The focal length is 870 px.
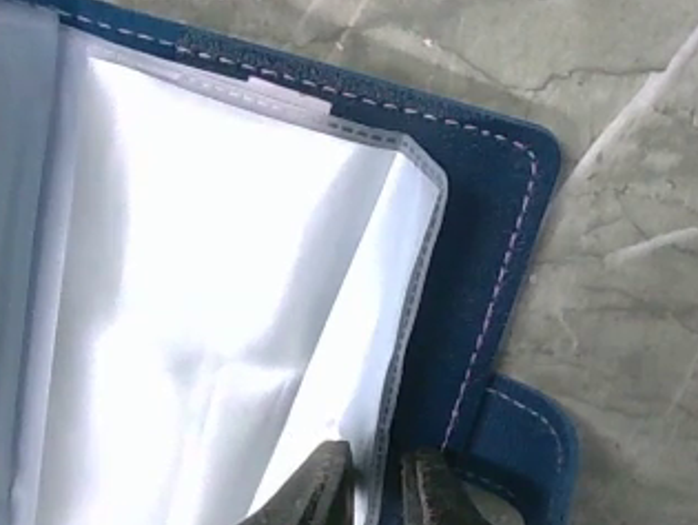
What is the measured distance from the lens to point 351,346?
14.2 centimetres

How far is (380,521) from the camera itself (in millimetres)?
154

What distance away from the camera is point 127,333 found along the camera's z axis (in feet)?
0.482

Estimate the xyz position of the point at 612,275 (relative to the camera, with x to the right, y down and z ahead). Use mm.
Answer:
(41, 2, 135)

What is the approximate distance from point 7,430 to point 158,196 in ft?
0.159

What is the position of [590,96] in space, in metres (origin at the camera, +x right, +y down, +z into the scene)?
(0.036, -0.024, 0.129)

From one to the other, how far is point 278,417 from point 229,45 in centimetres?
6.0

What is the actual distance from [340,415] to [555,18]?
7.0 centimetres

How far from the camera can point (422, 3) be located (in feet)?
0.434

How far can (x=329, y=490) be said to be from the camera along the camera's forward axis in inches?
4.55

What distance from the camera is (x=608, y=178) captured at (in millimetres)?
131

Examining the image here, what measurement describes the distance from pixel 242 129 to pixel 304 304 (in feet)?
0.094

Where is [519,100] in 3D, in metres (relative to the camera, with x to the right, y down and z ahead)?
(0.026, -0.024, 0.132)

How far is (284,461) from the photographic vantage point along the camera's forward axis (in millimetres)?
150

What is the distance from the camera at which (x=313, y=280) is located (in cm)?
14.0

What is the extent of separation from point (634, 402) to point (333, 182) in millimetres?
60

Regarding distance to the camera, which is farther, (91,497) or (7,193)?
(91,497)

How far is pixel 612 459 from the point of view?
0.143m

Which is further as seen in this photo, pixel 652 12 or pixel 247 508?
pixel 247 508

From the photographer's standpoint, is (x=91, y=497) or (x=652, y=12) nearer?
(x=652, y=12)
